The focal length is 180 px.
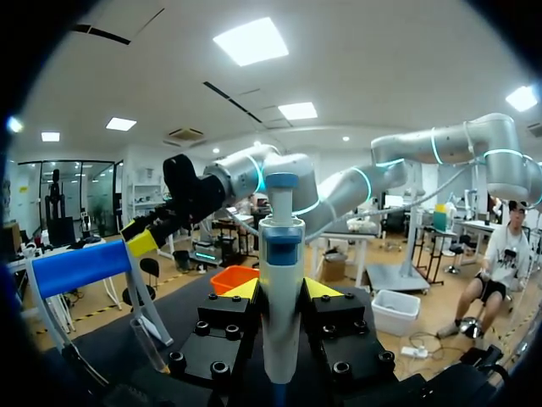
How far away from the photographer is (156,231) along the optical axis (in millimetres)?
180

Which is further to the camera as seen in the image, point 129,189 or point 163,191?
point 163,191

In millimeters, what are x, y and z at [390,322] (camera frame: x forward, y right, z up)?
(1028, 890, -884)

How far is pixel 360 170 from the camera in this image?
41.0cm

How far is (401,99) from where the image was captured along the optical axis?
6.145ft

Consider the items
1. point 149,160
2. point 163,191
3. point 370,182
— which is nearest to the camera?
point 370,182

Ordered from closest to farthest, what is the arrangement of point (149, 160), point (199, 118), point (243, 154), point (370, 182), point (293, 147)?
point (243, 154), point (370, 182), point (199, 118), point (149, 160), point (293, 147)

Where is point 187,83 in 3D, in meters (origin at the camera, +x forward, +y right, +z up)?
(1.677, -1.200, 1.678)

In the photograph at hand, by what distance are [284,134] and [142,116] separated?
122.91 inches

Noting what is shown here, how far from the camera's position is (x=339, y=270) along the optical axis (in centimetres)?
214.2

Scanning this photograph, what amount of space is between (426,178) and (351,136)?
2923 millimetres

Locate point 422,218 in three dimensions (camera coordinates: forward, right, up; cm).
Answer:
(349.3, 360.7, -16.4)

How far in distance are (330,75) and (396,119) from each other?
189.4cm

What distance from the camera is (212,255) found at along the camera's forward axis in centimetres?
253.2

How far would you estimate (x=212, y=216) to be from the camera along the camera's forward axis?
9.931 ft

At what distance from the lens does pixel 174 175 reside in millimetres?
241

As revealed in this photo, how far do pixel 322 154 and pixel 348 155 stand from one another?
0.797 metres

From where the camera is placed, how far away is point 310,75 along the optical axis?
5.745 ft

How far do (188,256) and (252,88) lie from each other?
263.5 centimetres

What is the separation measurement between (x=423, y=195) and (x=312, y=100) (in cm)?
214.5

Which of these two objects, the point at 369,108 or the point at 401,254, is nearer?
the point at 369,108

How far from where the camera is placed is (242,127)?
366.1cm

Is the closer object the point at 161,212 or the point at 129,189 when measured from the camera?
the point at 161,212
